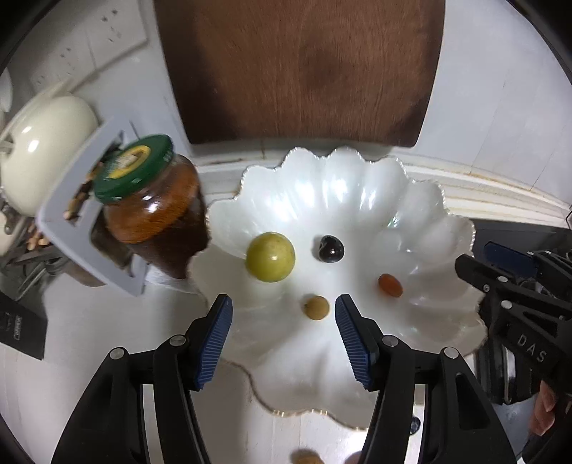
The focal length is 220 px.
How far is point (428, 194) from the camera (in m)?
0.219
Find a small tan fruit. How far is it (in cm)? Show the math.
Pixel: (316, 307)
Edges: (307, 316), (325, 298)
Span in the image = √((325 − 307)² + (316 − 298)²) = 25 px
True span ≈ 2.4 cm
Distance = focal length × true span ÷ span in the image = 220 × 2.4 ÷ 25 = 21.1 cm
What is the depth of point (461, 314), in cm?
15.2
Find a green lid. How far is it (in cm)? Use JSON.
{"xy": [141, 171], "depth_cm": 13.2}
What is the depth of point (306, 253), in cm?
24.2
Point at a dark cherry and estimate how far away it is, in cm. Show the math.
Pixel: (331, 247)
Edges: (331, 235), (331, 262)
Span in the image = 262 − 235 = 27 px
True span ≈ 2.8 cm
Distance = focal length × true span ÷ span in the image = 220 × 2.8 ÷ 27 = 22.8 cm
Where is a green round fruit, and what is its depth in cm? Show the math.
Pixel: (270, 256)
Edges: (261, 281), (280, 233)
Span in the image = √((280 − 261)² + (281 − 233)²) = 52 px
True span ≈ 4.8 cm
Distance = focal length × true span ÷ span in the image = 220 × 4.8 ÷ 52 = 20.3 cm
